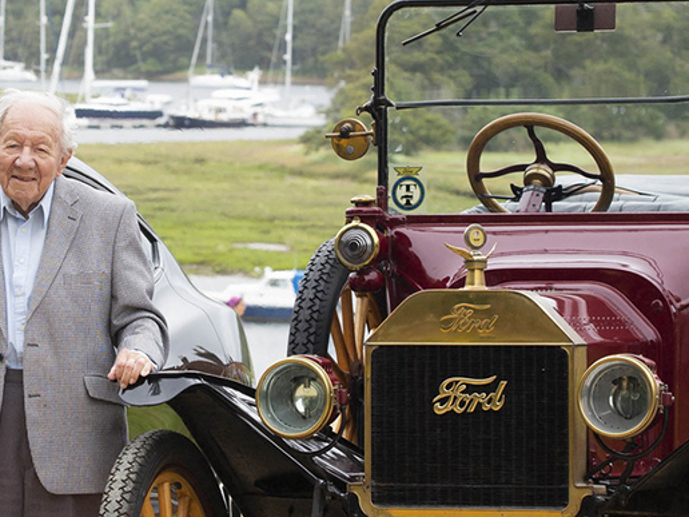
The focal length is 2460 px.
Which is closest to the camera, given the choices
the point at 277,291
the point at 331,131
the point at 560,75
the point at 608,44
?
the point at 331,131

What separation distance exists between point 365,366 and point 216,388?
417 millimetres

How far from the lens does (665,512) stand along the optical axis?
689 centimetres

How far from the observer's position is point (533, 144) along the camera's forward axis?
9.10 meters

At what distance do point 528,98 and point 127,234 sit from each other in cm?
242

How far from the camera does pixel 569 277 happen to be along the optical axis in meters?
7.39

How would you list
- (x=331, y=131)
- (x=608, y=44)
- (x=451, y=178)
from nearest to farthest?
(x=331, y=131)
(x=451, y=178)
(x=608, y=44)

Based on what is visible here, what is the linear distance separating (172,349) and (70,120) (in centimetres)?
109

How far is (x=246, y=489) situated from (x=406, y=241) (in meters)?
1.17

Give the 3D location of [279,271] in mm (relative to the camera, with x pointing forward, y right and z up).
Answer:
(75154, -1967, -407)

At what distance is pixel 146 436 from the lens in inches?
260

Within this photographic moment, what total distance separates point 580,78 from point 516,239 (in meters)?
6.57

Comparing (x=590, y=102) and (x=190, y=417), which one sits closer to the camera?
(x=190, y=417)

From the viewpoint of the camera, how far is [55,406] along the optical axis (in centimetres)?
656

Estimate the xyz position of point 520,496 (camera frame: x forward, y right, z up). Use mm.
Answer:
(6689, 467, -637)

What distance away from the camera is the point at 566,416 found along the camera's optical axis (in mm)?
6670

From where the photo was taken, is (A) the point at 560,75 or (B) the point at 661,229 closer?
(B) the point at 661,229

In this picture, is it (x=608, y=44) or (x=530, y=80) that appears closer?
(x=530, y=80)

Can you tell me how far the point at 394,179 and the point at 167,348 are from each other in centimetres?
184

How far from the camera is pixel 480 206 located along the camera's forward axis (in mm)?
9389

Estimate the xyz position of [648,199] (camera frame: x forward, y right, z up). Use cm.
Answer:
(946, 114, 22)

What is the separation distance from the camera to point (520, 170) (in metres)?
9.37

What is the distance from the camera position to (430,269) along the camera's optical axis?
7.88 metres
